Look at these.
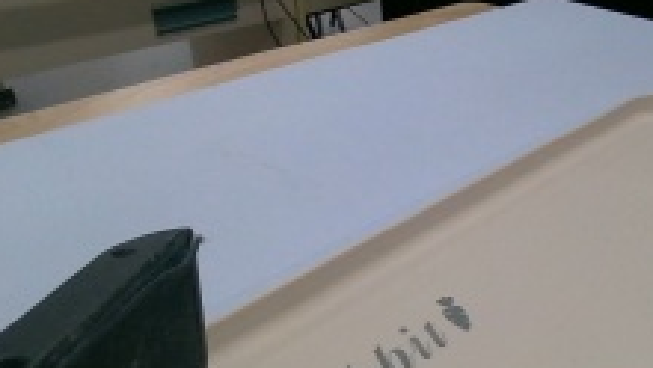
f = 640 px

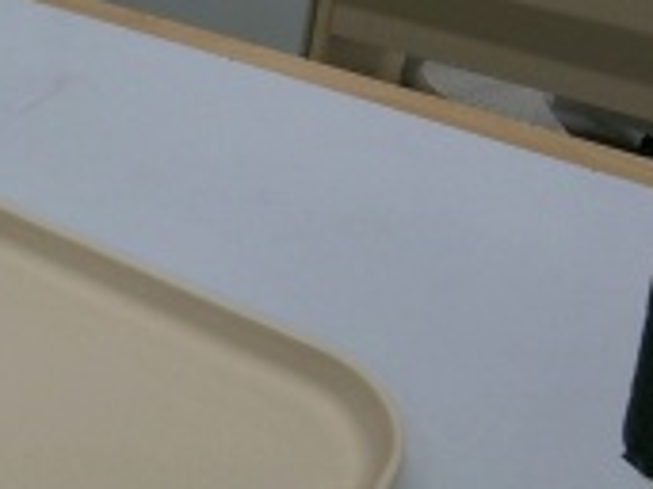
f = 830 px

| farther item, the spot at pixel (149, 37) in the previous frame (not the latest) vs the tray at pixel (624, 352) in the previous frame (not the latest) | The spot at pixel (149, 37) in the previous frame (not the latest). |
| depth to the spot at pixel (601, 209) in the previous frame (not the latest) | 289 millimeters. |
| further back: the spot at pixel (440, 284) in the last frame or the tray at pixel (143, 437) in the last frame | The spot at pixel (440, 284) in the last frame. |
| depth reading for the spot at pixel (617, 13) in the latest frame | 1282 millimeters. |
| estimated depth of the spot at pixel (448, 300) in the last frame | 294 millimeters. |
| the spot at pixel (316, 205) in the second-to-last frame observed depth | 310 millimeters. |
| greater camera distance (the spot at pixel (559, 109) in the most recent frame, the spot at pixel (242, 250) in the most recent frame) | The spot at pixel (559, 109) in the most recent frame. |
